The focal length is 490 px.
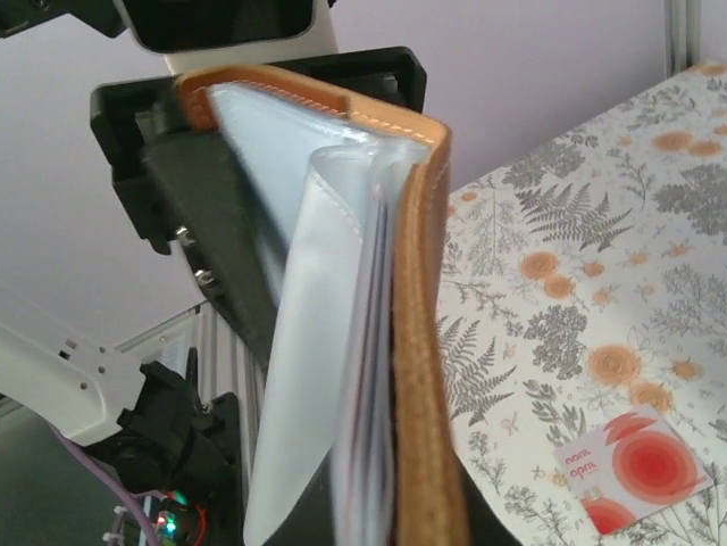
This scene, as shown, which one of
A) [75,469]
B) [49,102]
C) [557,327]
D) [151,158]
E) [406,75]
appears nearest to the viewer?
[151,158]

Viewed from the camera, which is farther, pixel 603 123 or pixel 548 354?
pixel 603 123

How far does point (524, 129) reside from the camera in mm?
696

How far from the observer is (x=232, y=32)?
0.420ft

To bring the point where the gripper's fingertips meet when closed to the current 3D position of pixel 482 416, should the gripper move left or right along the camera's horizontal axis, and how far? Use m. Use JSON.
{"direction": "right", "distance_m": 0.099}

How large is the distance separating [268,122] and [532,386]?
0.379 m

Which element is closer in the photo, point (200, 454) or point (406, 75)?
point (406, 75)

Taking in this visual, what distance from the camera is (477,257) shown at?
57.2 cm

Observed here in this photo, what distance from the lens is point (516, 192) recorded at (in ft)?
2.046

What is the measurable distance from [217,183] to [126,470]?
370mm

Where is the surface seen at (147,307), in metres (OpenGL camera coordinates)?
(-0.320, -0.051, -0.735)

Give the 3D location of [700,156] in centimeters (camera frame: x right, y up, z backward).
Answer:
(38.0, 13.2, -52.9)

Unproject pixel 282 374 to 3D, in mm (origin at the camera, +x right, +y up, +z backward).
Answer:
(-17, -21, -103)

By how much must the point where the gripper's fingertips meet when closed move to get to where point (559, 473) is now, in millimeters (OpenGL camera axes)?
(144, -120, -271)

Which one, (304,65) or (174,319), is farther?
(174,319)

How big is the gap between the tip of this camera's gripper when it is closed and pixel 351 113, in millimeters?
73

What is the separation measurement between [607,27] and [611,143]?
0.165 m

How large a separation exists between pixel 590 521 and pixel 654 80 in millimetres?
645

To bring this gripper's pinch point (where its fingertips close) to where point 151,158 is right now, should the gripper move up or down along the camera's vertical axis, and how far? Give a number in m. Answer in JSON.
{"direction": "up", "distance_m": 0.064}

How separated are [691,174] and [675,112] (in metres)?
0.134

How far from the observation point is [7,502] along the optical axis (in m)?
0.618

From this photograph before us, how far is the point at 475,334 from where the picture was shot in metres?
0.494

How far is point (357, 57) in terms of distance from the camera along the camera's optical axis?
15.1cm

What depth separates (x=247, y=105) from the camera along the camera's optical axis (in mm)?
122

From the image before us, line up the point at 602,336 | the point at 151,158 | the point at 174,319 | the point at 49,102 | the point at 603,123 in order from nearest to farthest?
the point at 151,158
the point at 602,336
the point at 49,102
the point at 603,123
the point at 174,319

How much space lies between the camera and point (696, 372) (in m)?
0.371

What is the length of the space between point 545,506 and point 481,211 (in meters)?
0.375
